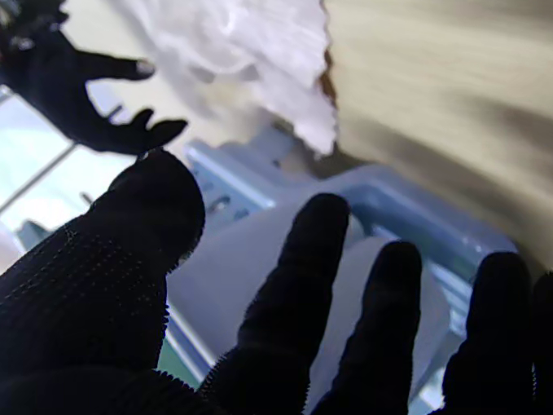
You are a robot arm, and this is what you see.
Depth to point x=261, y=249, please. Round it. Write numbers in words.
Twenty-one centimetres.
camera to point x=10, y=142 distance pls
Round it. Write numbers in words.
Two hundred sixty-two centimetres.
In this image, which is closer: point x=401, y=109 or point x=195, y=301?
Point x=195, y=301.
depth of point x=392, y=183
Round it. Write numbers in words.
Twenty-seven centimetres.
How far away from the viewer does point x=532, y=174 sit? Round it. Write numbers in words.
Eighteen centimetres.
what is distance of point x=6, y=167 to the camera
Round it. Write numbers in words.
Two hundred sixty-seven centimetres.
